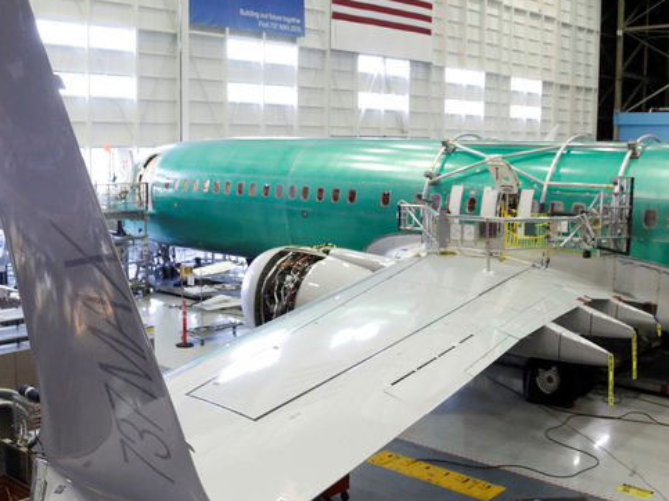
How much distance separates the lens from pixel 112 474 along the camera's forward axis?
423 centimetres

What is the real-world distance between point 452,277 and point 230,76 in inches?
844

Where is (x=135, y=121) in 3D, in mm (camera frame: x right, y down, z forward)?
(-7374, -4789, 29294)

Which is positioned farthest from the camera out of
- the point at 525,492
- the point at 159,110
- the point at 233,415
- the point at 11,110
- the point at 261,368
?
the point at 159,110

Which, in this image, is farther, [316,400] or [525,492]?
[525,492]

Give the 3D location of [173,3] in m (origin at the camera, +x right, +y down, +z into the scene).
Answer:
(-6.03, -9.28, 29.66)

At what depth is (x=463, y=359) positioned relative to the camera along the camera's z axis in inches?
345

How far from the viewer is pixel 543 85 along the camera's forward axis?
48565 millimetres

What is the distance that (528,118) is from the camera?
156ft

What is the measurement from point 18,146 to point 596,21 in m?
54.6

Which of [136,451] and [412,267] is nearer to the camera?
[136,451]

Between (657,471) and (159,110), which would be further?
(159,110)

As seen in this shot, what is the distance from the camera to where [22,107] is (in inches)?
145

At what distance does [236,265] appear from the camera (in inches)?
891

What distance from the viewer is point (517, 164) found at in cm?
1667

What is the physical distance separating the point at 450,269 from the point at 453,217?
1.19 m

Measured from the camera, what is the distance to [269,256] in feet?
47.3

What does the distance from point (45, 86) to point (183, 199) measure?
65.8ft

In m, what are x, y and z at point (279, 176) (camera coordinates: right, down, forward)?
(-1.46, -1.95, 20.83)

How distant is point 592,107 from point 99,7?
36103 millimetres

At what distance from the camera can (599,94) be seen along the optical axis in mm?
54027

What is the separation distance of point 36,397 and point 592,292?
351 inches

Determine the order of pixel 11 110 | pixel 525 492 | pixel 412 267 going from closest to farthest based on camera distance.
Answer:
pixel 11 110 → pixel 525 492 → pixel 412 267
